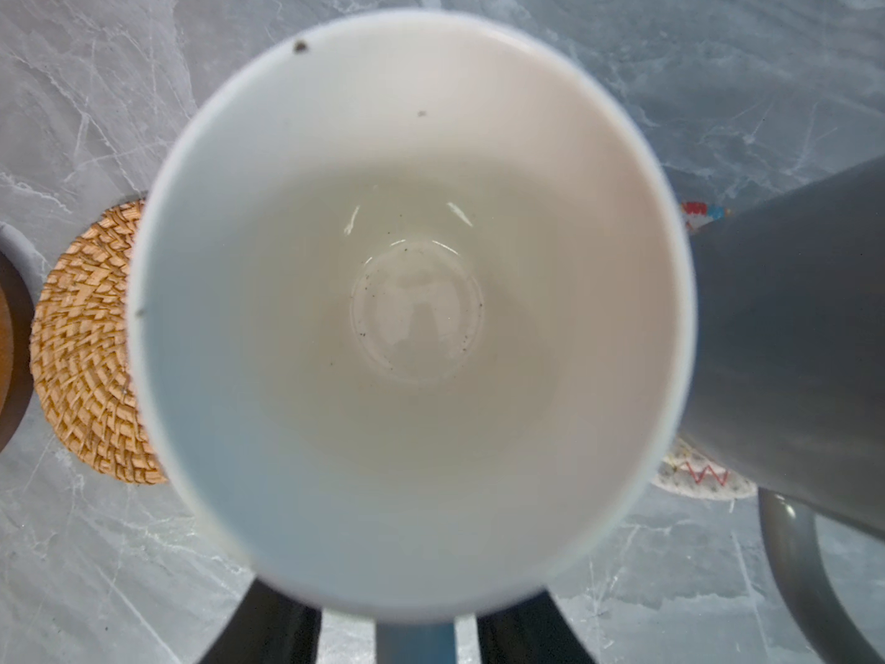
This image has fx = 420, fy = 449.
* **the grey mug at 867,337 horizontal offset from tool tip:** right by 74 mm
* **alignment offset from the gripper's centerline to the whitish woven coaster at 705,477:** right by 114 mm / down by 44 mm
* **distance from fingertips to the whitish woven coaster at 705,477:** 130 mm
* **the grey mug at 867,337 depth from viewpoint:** 66 mm
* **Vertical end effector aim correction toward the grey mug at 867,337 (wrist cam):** up
